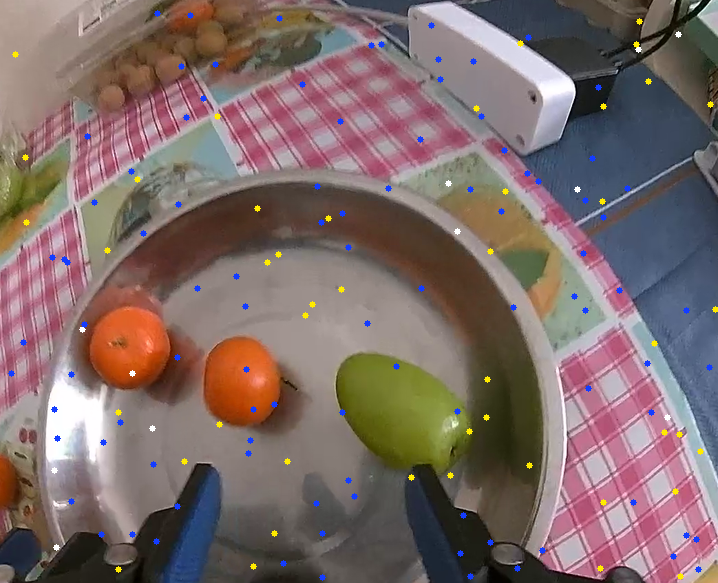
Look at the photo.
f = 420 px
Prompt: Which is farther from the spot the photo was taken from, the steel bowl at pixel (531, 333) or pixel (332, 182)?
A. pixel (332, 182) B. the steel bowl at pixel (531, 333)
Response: A. pixel (332, 182)

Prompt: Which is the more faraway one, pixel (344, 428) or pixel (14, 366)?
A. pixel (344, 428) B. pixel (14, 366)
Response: B. pixel (14, 366)

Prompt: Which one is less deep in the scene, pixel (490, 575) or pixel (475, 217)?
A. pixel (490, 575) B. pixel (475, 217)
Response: A. pixel (490, 575)

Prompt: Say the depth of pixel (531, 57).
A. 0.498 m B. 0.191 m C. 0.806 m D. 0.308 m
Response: B. 0.191 m

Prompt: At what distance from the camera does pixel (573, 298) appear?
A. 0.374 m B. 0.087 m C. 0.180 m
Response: C. 0.180 m

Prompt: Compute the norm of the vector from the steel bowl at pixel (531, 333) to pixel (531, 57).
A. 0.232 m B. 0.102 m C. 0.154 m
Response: C. 0.154 m

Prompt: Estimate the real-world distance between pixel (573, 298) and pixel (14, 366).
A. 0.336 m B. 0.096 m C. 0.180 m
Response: A. 0.336 m

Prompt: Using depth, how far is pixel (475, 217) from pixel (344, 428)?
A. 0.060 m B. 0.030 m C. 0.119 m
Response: C. 0.119 m

